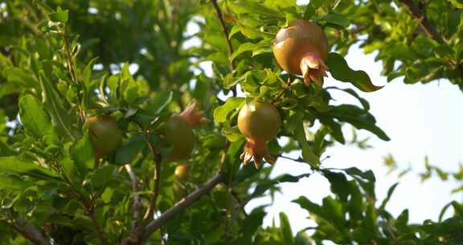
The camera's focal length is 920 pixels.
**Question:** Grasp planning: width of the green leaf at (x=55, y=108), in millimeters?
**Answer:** 22 millimeters

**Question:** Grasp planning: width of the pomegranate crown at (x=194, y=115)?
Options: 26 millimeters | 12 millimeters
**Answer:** 26 millimeters

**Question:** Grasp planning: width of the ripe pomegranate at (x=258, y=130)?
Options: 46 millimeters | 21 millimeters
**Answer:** 46 millimeters

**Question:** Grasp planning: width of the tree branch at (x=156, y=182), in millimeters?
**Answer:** 8 millimeters

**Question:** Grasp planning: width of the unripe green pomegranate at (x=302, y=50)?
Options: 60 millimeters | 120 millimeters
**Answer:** 60 millimeters

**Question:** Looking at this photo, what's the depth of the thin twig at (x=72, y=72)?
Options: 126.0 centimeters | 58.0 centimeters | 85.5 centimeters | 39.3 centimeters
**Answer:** 126.0 centimeters

